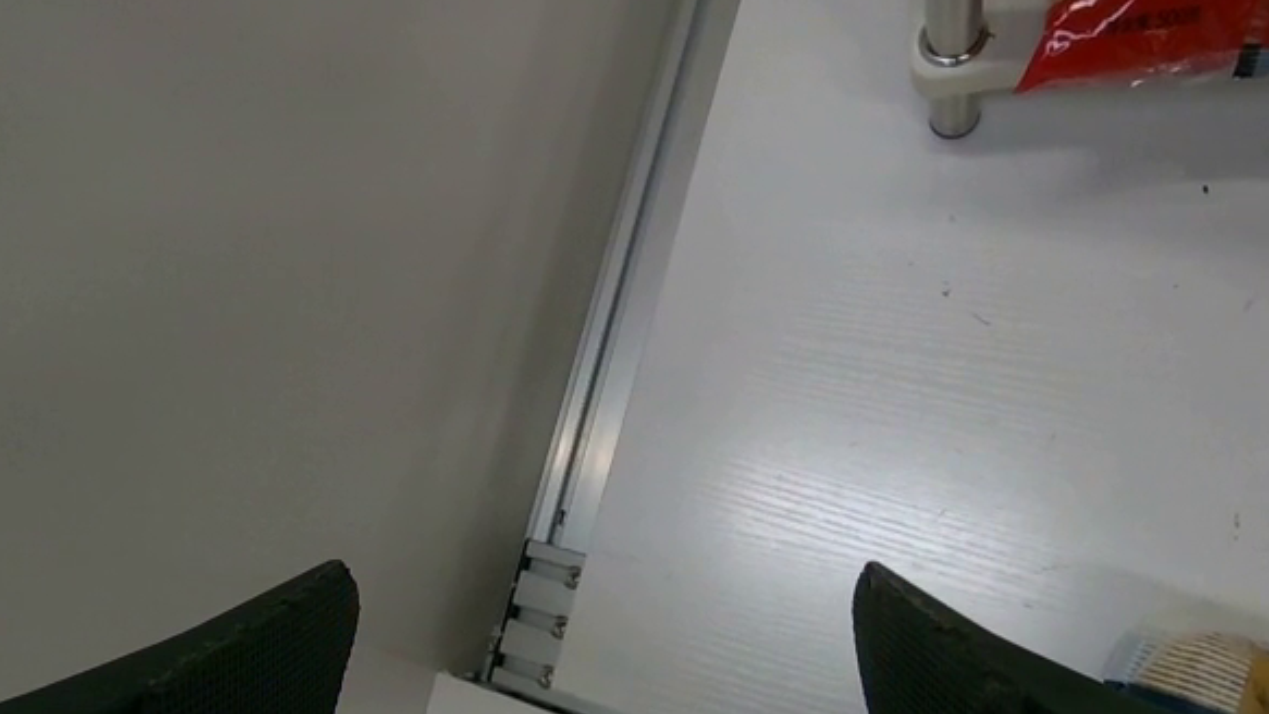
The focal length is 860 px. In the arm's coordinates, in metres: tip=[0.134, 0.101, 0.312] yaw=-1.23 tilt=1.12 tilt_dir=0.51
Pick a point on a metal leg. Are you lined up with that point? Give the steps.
Metal leg: at (954, 29)
Where the gripper would land if it went straight down: (827, 633)
Offset right in the picture ≈ 0.077 m
Offset up in the picture ≈ 0.256 m
Picture right, in the arm's axes = (cos(yaw), sin(yaw)) = (cos(-1.23), sin(-1.23)) = (0.334, -0.942)
Picture up, in the arm's axes = (-sin(yaw), cos(yaw)) = (0.942, 0.334)
Move = offset right * picture right + offset up * picture up = 0.077 * (0.334, -0.942) + 0.256 * (0.942, 0.334) = (0.267, 0.013) m
Goal = tip + move = (0.134, 0.101) + (0.267, 0.013) = (0.401, 0.114) m
Length of the move = sqrt(0.267^2 + 0.013^2) = 0.267 m
Lined up (within 0.02 m)? 0.267 >= 0.02, so no
